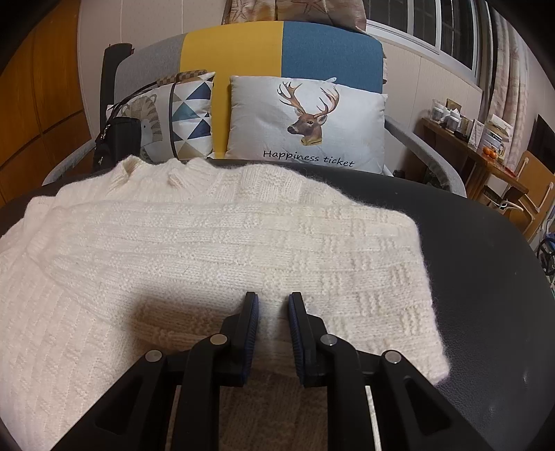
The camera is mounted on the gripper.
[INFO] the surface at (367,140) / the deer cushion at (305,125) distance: 20.2 cm
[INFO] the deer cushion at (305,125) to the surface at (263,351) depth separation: 44.4 cm
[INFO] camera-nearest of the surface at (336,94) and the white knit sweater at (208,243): the white knit sweater at (208,243)
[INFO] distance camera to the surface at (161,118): 54.2 cm
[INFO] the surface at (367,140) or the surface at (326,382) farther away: the surface at (367,140)
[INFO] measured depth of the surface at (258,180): 19.7 cm
